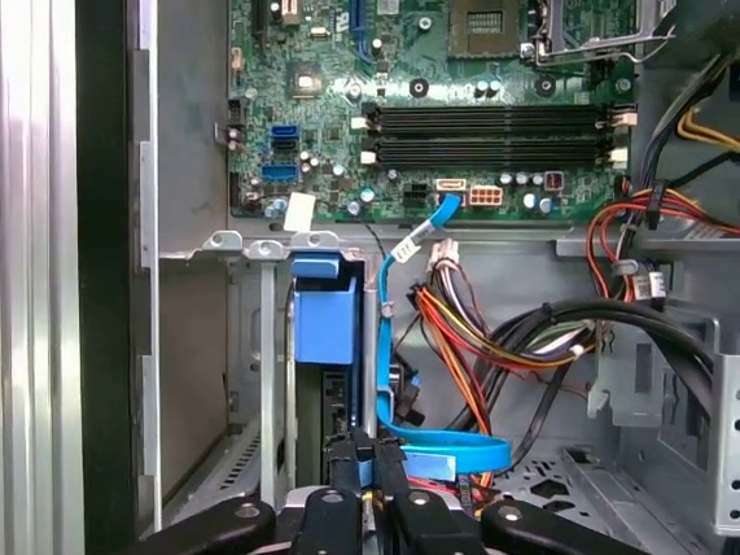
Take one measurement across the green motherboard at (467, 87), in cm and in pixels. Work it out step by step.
Physical size ≈ 24.9 cm
Edge pixels: (230, 87), (634, 87)
Apparent size = 634 − 230 = 404 px
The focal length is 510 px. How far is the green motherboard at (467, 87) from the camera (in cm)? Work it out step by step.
Depth = focal length × physical size / apparent size = 510 × 24.9 / 404 = 31.4 cm
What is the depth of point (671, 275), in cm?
26.2
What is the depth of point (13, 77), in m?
0.371
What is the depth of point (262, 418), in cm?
19.8
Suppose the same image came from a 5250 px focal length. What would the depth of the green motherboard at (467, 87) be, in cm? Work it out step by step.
Depth = focal length × physical size / apparent size = 5250 × 24.9 / 404 = 323.6 cm
